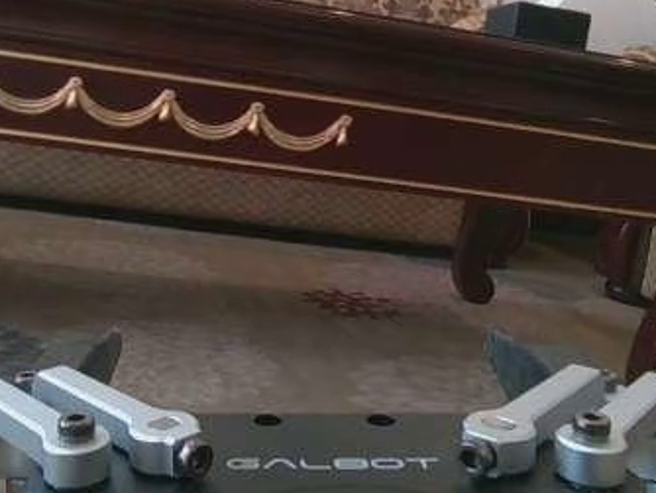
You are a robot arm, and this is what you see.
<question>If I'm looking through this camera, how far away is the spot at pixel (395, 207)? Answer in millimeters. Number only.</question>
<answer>2180</answer>
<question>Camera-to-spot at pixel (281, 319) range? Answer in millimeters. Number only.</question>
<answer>1425</answer>
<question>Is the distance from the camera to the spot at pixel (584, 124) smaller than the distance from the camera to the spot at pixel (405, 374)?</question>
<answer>yes</answer>
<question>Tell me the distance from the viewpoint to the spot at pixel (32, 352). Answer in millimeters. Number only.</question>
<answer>1058</answer>
